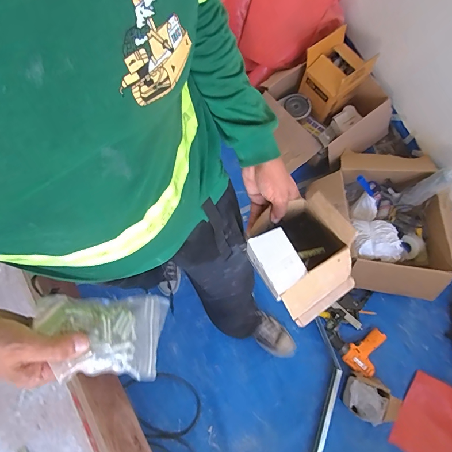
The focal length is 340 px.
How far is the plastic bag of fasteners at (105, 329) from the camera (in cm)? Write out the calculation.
Opposite edges: (32, 326), (163, 326)
True size ≈ 15.3 cm
Size in pixels = 163 - 32 = 131 px
Depth = focal length · true size / size in pixels = 340 · 15.3 / 131 = 39.7 cm
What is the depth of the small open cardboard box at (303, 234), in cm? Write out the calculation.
Opposite edges: (268, 207), (323, 311)
True size ≈ 19.3 cm
Size in pixels = √((323 - 268)² + (311 - 207)²) = 118 px
Depth = focal length · true size / size in pixels = 340 · 19.3 / 118 = 55.6 cm
